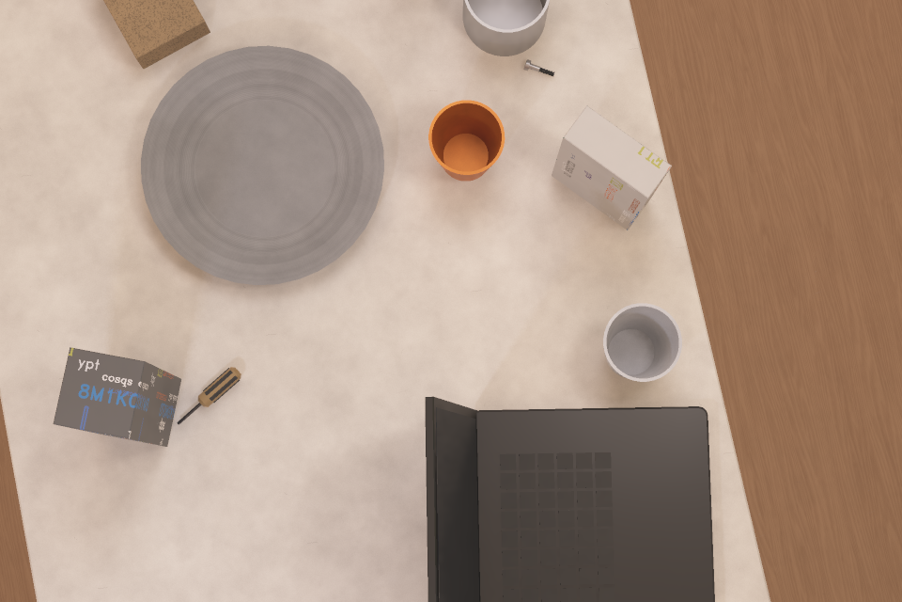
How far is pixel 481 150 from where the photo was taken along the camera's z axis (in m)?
1.66

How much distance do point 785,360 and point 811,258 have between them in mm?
171

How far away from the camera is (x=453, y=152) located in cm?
166.3

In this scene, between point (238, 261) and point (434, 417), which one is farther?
point (238, 261)

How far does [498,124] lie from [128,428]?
18.30 inches

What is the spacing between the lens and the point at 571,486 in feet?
5.28

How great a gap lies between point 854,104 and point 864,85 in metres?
0.04

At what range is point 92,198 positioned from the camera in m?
1.66

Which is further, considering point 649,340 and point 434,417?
point 649,340

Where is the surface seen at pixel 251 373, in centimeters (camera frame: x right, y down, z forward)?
(-20.2, 7.4, 163.7)

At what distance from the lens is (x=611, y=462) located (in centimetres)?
161.5

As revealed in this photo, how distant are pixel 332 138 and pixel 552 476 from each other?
1.350 ft

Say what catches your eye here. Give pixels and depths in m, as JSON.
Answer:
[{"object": "box", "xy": [608, 167], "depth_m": 1.487}]

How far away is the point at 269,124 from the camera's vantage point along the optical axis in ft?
5.47

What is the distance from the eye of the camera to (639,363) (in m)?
1.64

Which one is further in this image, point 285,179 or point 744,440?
point 744,440

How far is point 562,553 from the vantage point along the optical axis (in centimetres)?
160.2

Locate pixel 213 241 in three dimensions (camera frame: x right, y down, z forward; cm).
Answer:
(-24.2, -6.1, 164.4)
